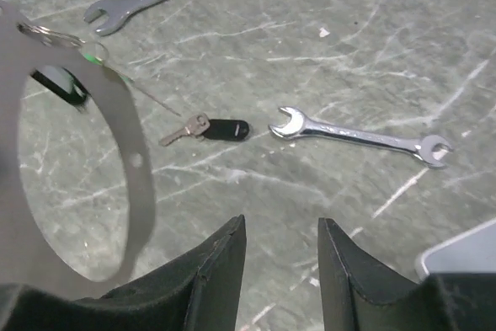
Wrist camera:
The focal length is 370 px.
Looking down the gripper's axis, the fingertips are behind the silver key at pixel (196,126) by 19.0 cm.
To grasp the silver key at pixel (196,126), the jaws have to slide left.
